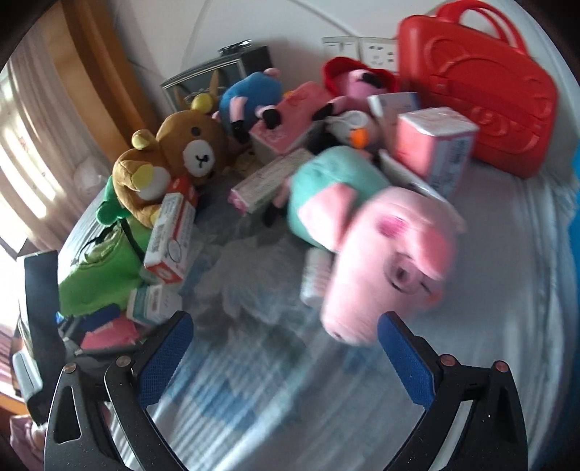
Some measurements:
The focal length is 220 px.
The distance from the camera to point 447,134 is 142 millimetres.
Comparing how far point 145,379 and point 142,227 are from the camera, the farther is point 142,227.
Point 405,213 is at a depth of 129 millimetres.
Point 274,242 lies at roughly 254 millimetres from the camera.
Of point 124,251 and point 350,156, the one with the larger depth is point 124,251.
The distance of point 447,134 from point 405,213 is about 104 millimetres.
